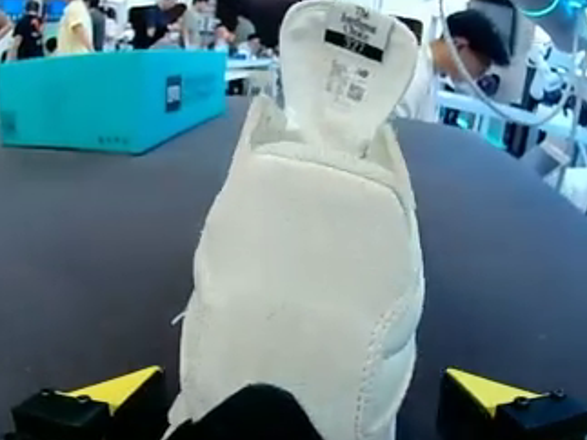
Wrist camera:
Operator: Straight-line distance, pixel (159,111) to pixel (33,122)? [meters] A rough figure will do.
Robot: Around 0.21 m, point to point.
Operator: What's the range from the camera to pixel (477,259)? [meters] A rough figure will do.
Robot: Depth: 0.30 m.
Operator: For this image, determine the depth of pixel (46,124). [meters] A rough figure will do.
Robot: 0.48 m, roughly.
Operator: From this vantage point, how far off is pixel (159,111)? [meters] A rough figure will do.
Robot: Maybe 0.51 m.
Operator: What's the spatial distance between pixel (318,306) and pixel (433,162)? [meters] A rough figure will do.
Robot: Around 0.56 m.
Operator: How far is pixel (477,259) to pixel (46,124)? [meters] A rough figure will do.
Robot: Close to 0.58 m.
